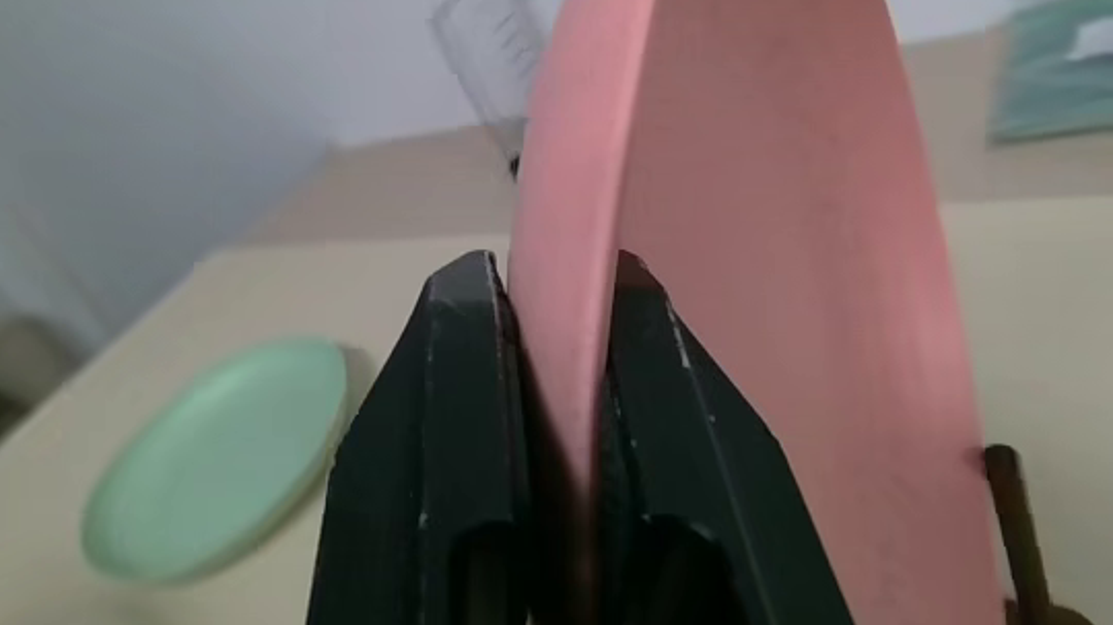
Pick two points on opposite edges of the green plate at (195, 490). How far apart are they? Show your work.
Physical size ≈ 19.5 cm
Opposite edges: (111, 575), (337, 349)
Apparent size = √((337 - 111)² + (575 - 349)²) = 320 px
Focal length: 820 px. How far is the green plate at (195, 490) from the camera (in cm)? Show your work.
Depth = focal length · physical size / apparent size = 820 · 19.5 / 320 = 50.0 cm
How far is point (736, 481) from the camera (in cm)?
6.1
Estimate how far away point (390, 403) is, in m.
0.068
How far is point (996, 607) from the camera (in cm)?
18.7
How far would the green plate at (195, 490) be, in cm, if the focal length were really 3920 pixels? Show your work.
Depth = focal length · physical size / apparent size = 3920 · 19.5 / 320 = 238.9 cm
